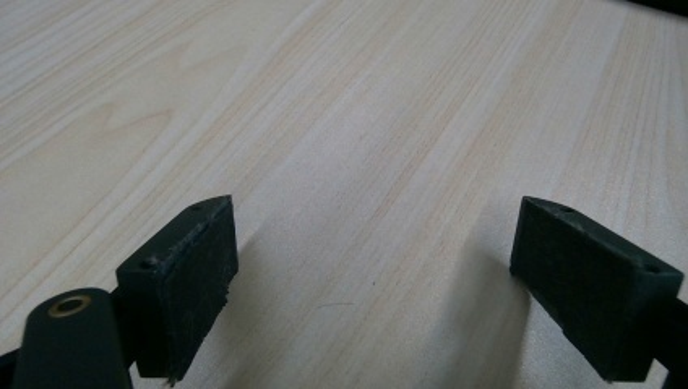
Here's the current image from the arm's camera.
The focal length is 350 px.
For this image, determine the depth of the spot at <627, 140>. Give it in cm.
approx. 12.7 cm
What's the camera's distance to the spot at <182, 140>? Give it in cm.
approx. 12.6 cm
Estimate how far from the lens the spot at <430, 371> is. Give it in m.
approx. 0.093 m
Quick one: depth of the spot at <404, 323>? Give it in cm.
approx. 9.8 cm
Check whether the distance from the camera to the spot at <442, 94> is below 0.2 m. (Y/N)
Y
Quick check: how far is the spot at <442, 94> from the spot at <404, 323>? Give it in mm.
approx. 87 mm
